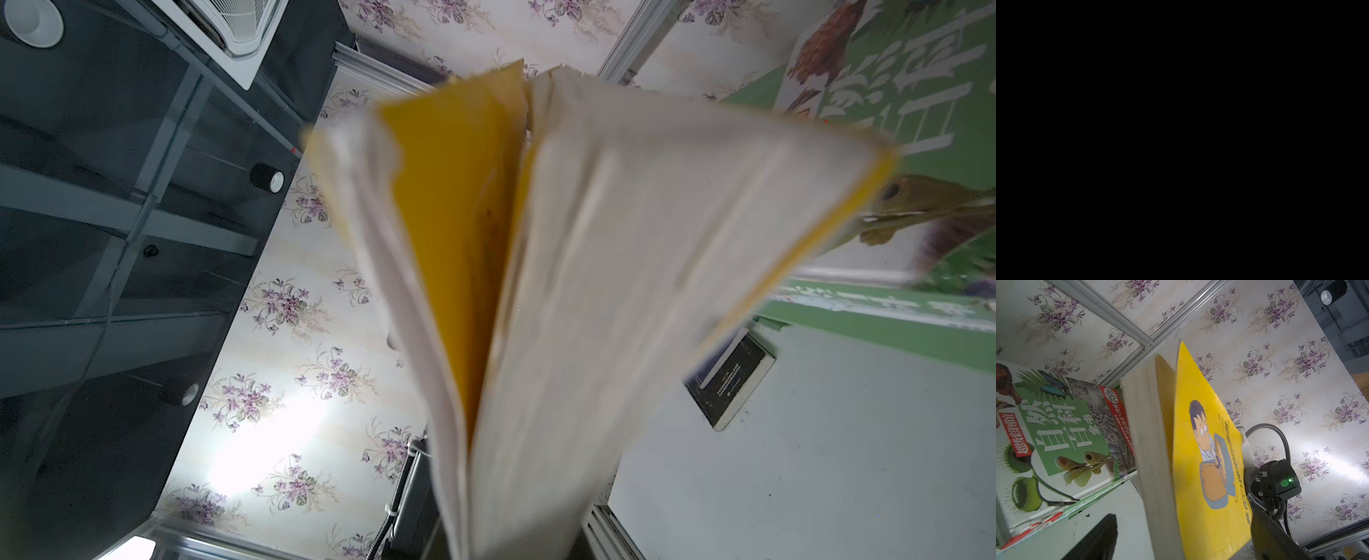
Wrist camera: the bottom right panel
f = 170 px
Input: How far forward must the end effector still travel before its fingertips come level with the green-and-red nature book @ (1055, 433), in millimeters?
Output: 116mm or so.
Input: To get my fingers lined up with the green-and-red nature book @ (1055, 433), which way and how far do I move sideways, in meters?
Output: Maybe 0.161m to the left.
